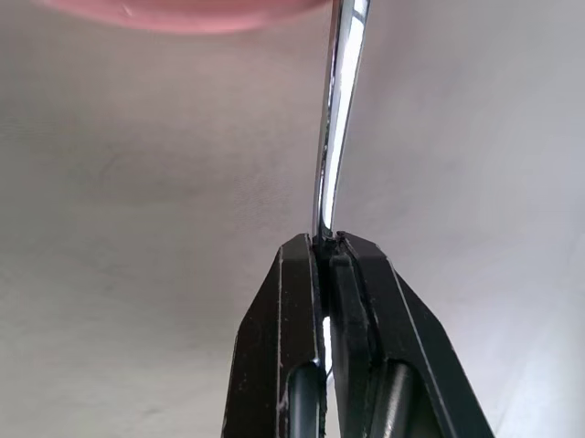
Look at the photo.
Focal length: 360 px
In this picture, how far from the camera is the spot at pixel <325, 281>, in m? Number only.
0.081
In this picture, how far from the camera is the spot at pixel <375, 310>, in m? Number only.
0.063
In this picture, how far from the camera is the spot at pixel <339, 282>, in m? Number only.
0.071
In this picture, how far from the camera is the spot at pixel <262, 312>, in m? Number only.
0.066
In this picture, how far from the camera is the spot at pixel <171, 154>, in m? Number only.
0.103
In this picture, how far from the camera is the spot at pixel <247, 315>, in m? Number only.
0.066
